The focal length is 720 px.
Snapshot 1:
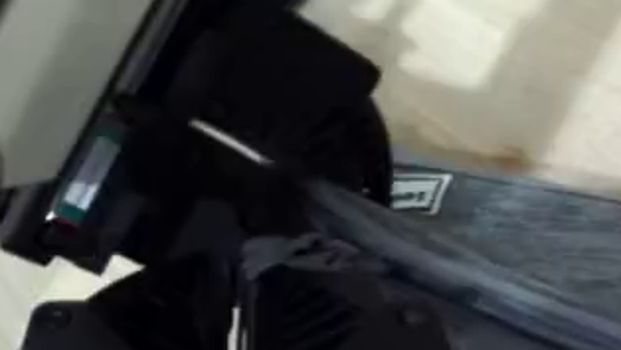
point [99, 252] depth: 20.2 cm
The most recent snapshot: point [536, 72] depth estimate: 31.0 cm
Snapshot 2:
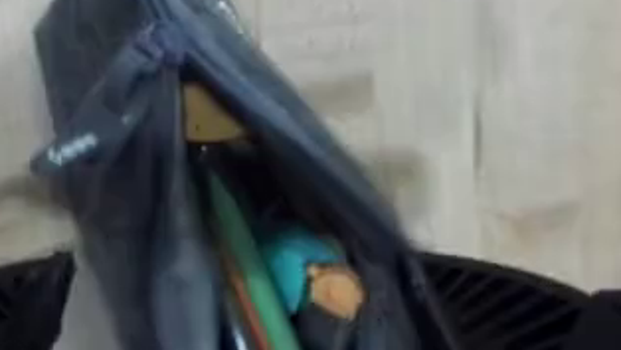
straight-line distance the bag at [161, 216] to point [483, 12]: 17.2 cm
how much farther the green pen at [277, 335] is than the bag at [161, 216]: 4.9 cm
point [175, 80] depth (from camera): 21.2 cm
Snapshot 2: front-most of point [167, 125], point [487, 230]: Point [167, 125]
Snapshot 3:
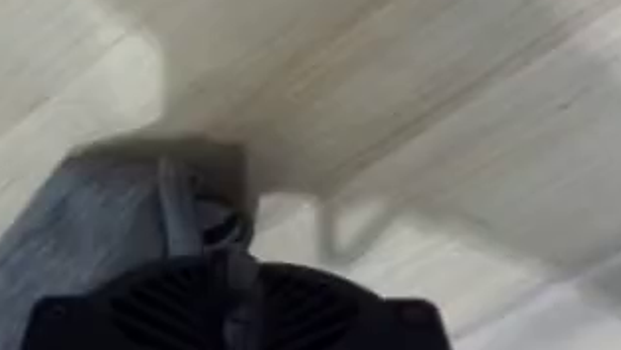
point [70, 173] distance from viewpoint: 25.9 cm
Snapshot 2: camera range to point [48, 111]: 28.7 cm
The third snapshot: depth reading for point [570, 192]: 28.7 cm
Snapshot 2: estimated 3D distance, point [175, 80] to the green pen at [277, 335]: 11.2 cm
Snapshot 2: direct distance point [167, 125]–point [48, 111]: 9.7 cm
